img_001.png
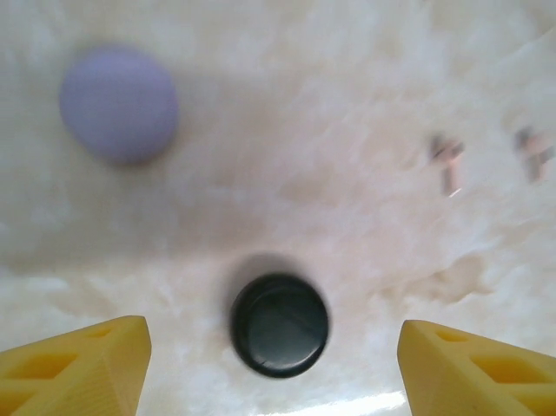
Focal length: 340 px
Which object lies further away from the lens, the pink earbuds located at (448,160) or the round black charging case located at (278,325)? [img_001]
the pink earbuds
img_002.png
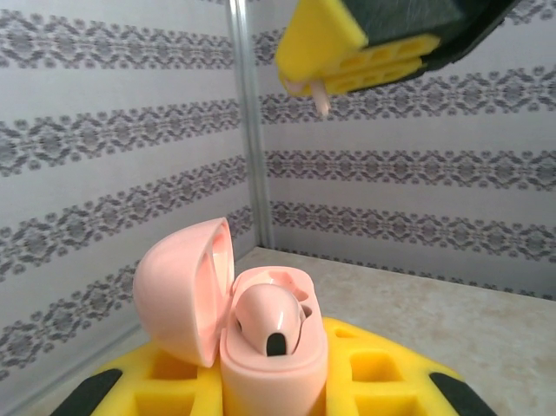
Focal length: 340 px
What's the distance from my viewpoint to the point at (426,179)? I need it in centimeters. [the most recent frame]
about 68 centimetres
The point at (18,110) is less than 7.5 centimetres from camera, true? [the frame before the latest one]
no
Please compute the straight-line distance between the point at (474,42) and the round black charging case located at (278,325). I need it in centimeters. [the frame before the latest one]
about 22 centimetres
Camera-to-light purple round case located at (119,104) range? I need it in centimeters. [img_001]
about 14 centimetres
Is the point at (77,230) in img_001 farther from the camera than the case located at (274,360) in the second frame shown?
yes
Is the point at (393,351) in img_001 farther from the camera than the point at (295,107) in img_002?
no
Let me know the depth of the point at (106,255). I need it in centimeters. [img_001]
about 16 centimetres
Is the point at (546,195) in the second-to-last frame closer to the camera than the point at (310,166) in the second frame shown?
yes
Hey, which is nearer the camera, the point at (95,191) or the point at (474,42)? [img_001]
the point at (95,191)
